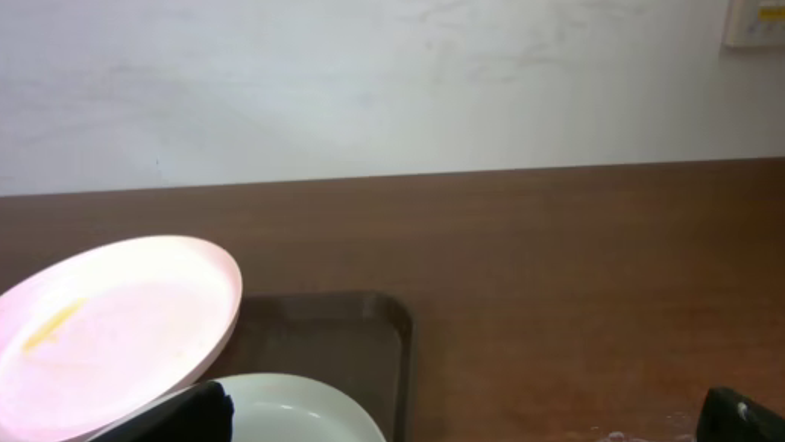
Question: Sideways, where's the back plate at (104, 339) compared to the fingertips?
[A] 0.271 m to the right [B] 0.271 m to the left
Answer: [B]

Question: In the direction the gripper is pointing, how far off is the back plate at (104, 339)?
[A] 0.134 m [B] 0.080 m [C] 0.226 m [D] 0.047 m
Answer: [C]

